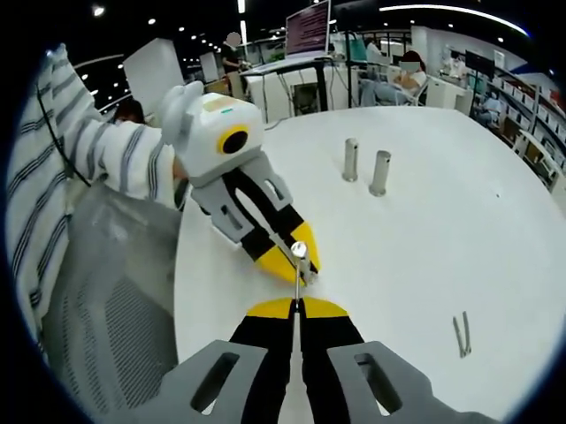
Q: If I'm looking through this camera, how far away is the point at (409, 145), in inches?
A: about 13.1 inches
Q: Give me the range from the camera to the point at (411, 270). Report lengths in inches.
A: about 6.6 inches
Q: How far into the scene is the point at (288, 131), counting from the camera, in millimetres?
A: about 430 millimetres
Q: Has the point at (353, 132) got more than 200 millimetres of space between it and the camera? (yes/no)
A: yes
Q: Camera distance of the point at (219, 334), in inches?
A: about 6.0 inches
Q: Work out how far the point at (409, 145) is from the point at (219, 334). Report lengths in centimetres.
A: about 46.6 centimetres
